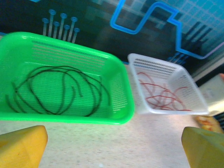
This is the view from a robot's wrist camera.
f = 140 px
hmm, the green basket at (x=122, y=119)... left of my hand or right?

Right.

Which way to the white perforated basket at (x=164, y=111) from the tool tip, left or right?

Right.

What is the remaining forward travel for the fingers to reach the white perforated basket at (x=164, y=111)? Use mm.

About 288 millimetres.

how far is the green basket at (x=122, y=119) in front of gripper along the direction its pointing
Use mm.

About 215 millimetres.

